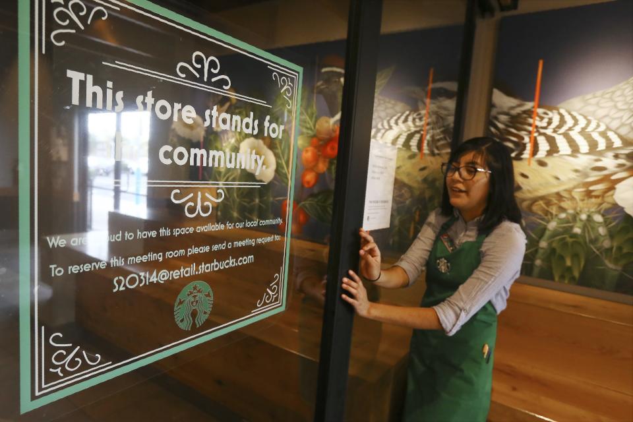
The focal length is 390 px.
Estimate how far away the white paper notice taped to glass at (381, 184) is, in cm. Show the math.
Edge pixels: (383, 142), (375, 230)
Real size ~ 29.6 cm
Apparent size = sqrt((383 - 375)**2 + (230 - 142)**2) = 88 px
Distance = focal length * real size / apparent size = 390 * 29.6 / 88 = 131.2 cm
